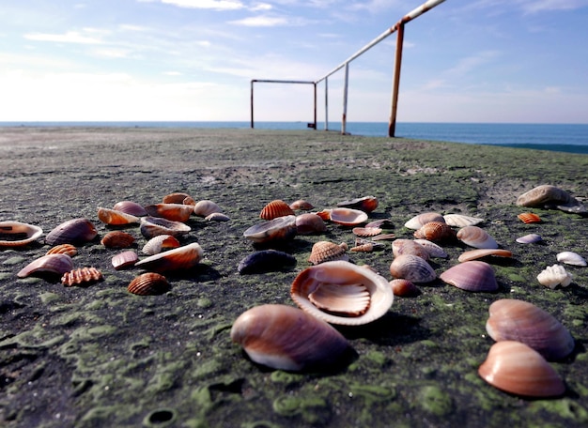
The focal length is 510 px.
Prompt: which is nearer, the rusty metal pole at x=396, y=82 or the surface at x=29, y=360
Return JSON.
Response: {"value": "surface at x=29, y=360"}

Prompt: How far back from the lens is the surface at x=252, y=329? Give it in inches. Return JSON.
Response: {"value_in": 26.2}

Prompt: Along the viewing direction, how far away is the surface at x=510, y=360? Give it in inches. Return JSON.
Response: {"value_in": 24.6}

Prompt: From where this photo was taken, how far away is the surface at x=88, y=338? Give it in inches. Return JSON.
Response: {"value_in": 28.0}

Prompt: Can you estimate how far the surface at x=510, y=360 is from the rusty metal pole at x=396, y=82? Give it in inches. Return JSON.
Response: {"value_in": 147.3}

